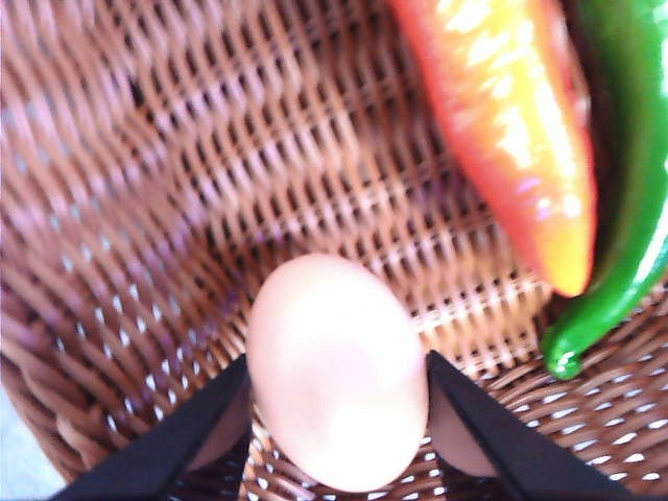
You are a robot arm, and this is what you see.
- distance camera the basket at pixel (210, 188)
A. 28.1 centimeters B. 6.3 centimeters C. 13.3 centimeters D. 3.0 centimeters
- C.
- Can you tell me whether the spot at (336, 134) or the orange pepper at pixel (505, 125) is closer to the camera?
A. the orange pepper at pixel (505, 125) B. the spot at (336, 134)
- A.
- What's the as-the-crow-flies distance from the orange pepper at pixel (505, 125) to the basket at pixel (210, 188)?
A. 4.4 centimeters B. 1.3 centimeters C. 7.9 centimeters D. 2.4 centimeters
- C.
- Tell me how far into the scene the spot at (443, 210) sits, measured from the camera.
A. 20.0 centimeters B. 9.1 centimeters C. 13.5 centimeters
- C.
